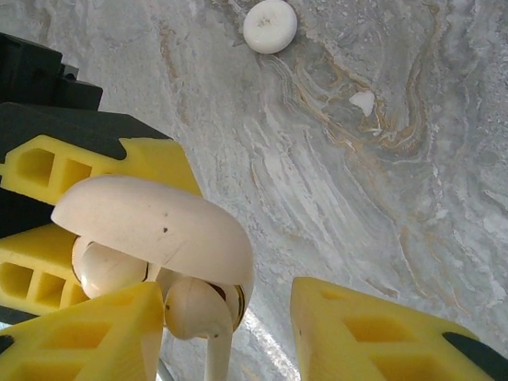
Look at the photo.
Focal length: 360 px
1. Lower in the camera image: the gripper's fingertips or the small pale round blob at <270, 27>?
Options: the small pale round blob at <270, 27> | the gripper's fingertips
the gripper's fingertips
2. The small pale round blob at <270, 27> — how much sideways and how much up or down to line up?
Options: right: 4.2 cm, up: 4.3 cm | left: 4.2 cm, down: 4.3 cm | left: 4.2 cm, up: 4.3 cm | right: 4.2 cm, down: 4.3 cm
right: 4.2 cm, up: 4.3 cm
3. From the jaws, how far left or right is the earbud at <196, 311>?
left: 0.8 cm
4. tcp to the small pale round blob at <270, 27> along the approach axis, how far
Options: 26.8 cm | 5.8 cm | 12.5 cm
26.8 cm
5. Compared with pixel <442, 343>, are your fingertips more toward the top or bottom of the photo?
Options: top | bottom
top
